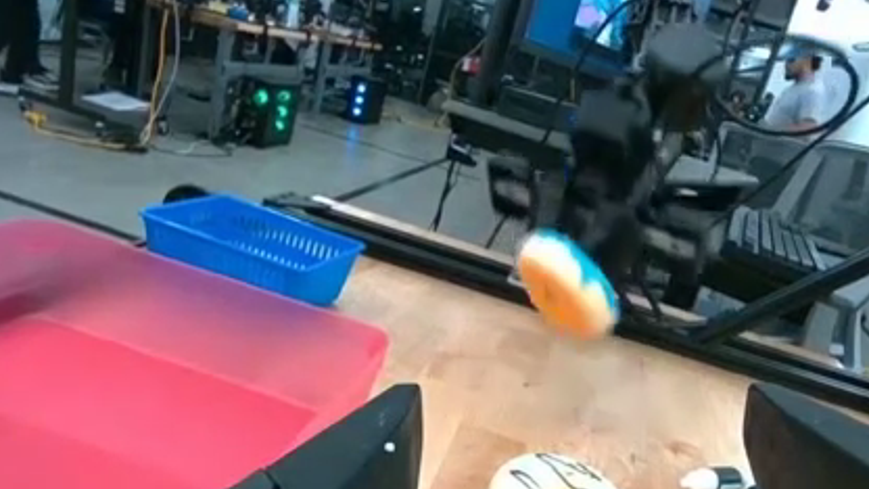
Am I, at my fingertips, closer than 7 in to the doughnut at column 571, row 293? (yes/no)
No.

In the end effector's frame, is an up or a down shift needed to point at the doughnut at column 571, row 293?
Down.

